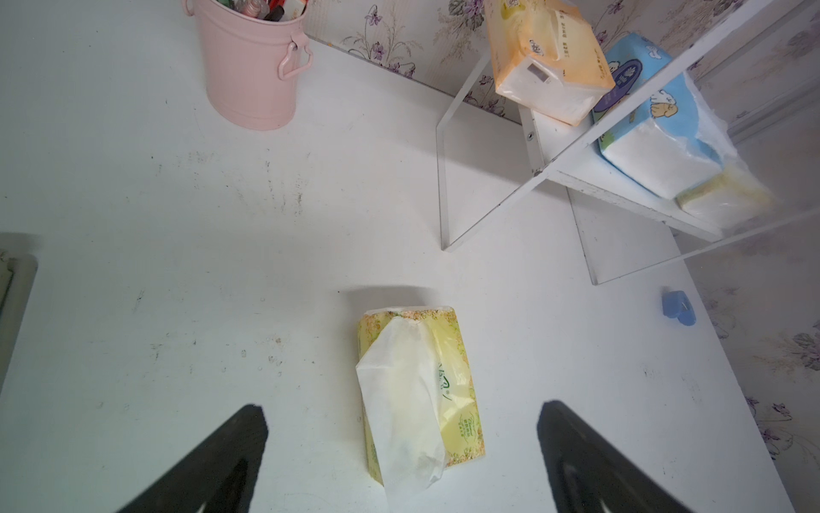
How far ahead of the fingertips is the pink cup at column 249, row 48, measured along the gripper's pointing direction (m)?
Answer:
0.235 meters forward.
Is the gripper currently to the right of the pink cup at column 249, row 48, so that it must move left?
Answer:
yes
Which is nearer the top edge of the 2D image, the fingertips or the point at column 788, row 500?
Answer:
The fingertips.
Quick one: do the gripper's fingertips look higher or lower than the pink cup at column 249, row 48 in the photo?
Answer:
Lower.
